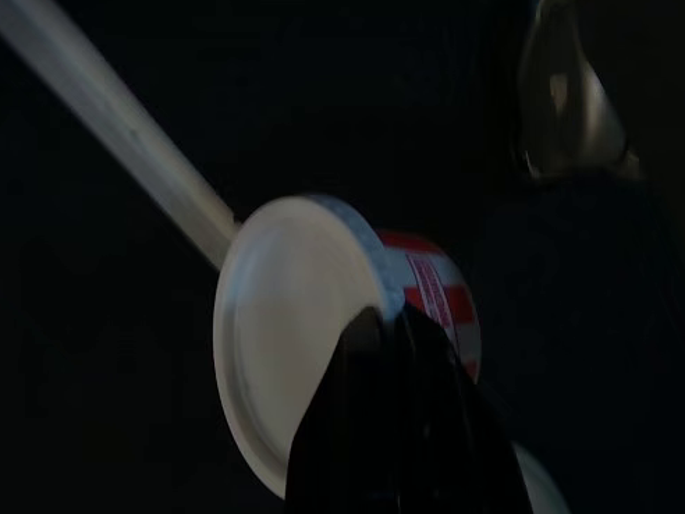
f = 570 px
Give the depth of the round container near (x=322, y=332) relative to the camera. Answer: 14.0 centimetres.
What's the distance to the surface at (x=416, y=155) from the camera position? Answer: 46.6 centimetres.
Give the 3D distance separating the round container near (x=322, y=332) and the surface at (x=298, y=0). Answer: 37.3 centimetres.
